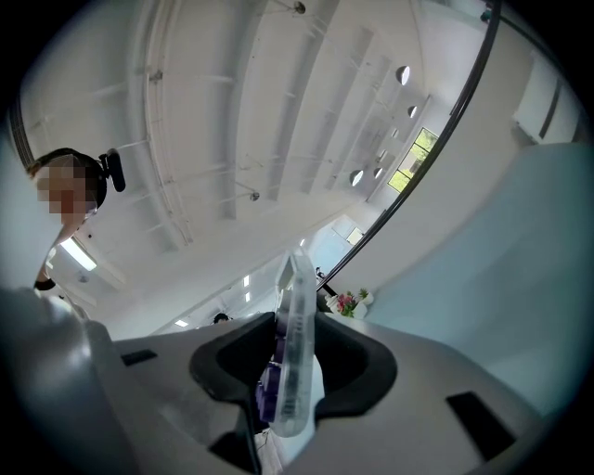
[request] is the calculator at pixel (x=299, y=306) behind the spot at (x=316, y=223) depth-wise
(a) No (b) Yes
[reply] a
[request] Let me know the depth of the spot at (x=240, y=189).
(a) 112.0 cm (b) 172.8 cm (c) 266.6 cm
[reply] c
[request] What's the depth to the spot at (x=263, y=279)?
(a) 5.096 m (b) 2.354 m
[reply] a
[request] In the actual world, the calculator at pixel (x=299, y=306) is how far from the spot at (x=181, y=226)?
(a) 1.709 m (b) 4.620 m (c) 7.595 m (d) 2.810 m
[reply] d
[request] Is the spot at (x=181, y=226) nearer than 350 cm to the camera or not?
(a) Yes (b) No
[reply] a
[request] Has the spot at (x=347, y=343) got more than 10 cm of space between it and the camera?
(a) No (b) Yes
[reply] a
